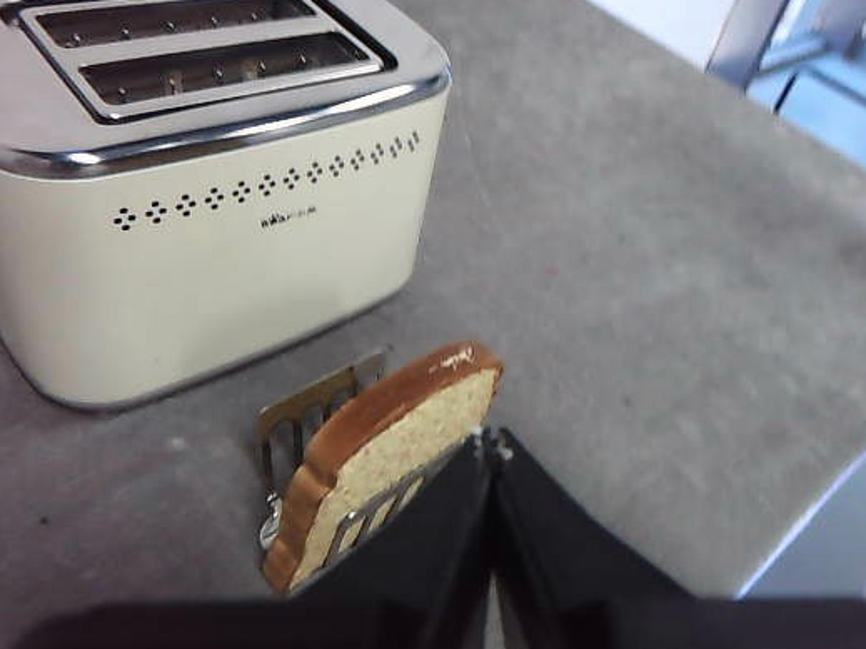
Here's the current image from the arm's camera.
Question: Viewing the camera frame correctly, on which side of the gripper is the toaster, right or left?
Answer: left

Question: From the camera's view, is it false that the toaster is to the left of the gripper?
Answer: no

